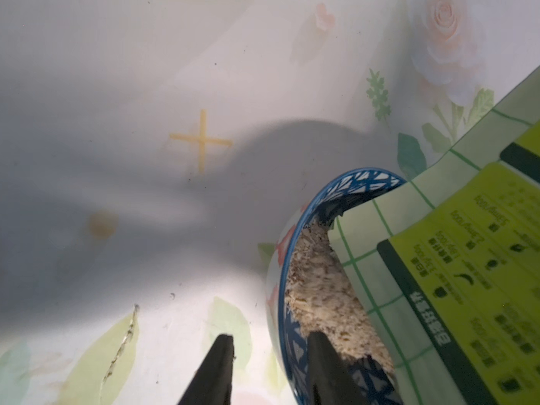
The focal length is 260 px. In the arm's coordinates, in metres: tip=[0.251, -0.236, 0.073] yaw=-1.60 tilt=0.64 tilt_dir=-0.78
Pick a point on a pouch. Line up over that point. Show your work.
Pouch: pixel (510, 271)
Spot straight below the gripper: (223, 282)
Offset right in the image ≈ 0.075 m
Offset up in the image ≈ 0.023 m
Image right, in the arm's axes = (cos(yaw), sin(yaw)) = (cos(-1.60), sin(-1.60)) = (-0.029, -1.000)
Image up, in the arm's axes = (-sin(yaw), cos(yaw)) = (1.000, -0.029)
Move = offset right × image right + offset up × image up = 0.075 × (-0.029, -1.000) + 0.023 × (1.000, -0.029) = (0.021, -0.076) m
Goal = tip + move = (0.251, -0.236) + (0.021, -0.076) = (0.272, -0.312) m
Length of the move = √(0.021² + (-0.076)²) = 0.079 m
Lined up already (within 0.02 m)? 0.079 ≥ 0.02, so no
